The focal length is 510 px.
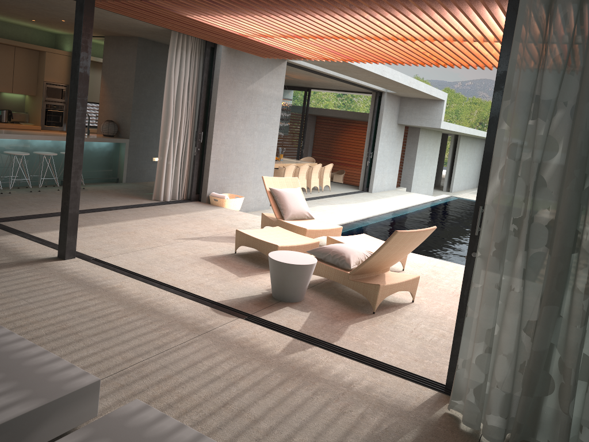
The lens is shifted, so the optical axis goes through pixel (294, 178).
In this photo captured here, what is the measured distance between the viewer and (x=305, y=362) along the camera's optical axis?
3.58m

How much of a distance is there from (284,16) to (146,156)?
6.31 metres

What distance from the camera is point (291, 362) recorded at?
11.6 feet

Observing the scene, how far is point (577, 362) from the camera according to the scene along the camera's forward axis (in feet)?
8.73

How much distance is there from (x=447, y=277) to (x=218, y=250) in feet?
9.39

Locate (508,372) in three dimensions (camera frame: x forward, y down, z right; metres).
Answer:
(2.82, 1.08, 1.19)

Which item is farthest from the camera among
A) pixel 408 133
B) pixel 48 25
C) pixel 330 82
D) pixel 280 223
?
pixel 408 133

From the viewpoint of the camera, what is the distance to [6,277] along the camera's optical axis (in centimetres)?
446

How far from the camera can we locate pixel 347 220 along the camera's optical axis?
1104cm

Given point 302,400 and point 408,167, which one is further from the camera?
point 408,167

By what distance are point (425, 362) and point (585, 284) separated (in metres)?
1.57

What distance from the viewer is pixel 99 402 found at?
281cm

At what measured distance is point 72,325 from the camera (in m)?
3.70

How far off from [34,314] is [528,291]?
11.2 feet

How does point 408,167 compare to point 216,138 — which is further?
point 408,167

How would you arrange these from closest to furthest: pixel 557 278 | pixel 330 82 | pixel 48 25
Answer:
pixel 557 278 < pixel 48 25 < pixel 330 82

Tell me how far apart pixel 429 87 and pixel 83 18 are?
11857mm

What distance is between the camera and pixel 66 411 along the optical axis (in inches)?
95.7

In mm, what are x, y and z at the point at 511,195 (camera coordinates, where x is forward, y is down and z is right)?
(2813, 98, 1198)

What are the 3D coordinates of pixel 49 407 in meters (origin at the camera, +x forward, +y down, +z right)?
(2.35, 1.06, -1.13)

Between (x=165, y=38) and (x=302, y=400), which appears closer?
(x=302, y=400)

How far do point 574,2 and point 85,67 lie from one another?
4207mm

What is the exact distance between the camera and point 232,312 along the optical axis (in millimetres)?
4294
